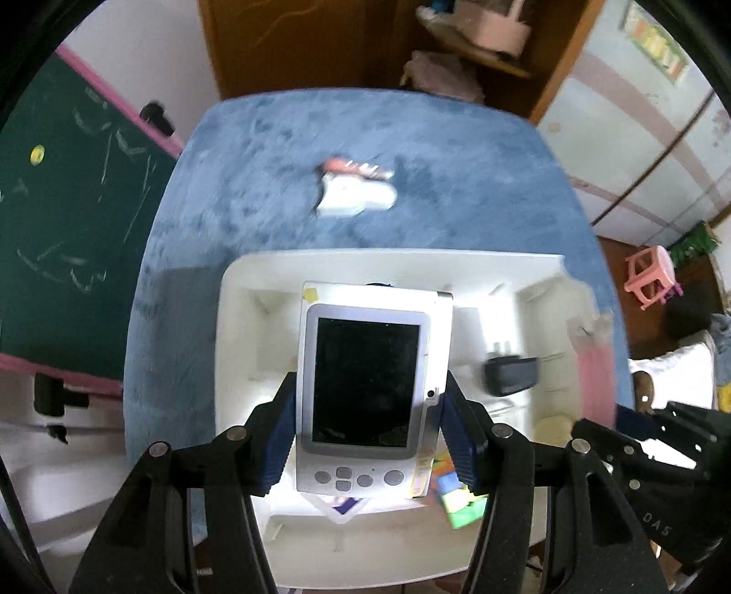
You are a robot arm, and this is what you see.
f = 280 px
(1) From this vantage point, how far off is the surface at column 200, row 177? Use mm. Use a full sentence.
Solution: The camera is separated from the surface at column 200, row 177 by 310 mm.
(2) Answer this for the image: the surface at column 391, row 114 closer to the camera than the surface at column 539, row 227?
Solution: No
(3) Point to a white tray.
Solution: column 238, row 284
(4) camera-to-blue table located at column 275, row 150 minus camera-to-surface at column 269, row 527? Use mm. Use a full sentence.
Solution: The distance from the camera to the blue table located at column 275, row 150 exceeds that to the surface at column 269, row 527 by 152 mm.
